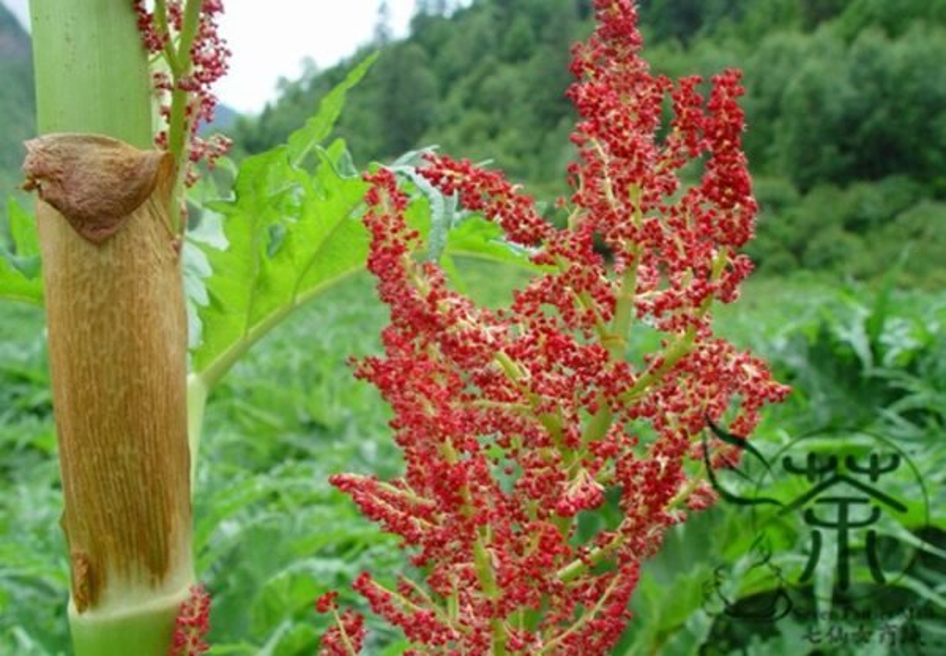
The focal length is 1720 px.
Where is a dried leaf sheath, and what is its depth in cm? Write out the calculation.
Pixel: (114, 366)
Edges: (95, 139), (133, 598)
Size in the image = sqrt((133 - 95)^2 + (598 - 139)^2) = 461 px
Real size ≈ 12.3 cm
Distance = focal length * real size / size in the image = 1720 * 12.3 / 461 = 45.9 cm
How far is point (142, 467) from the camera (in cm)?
46.0
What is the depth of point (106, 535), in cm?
46.5
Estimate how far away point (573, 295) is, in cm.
45.7
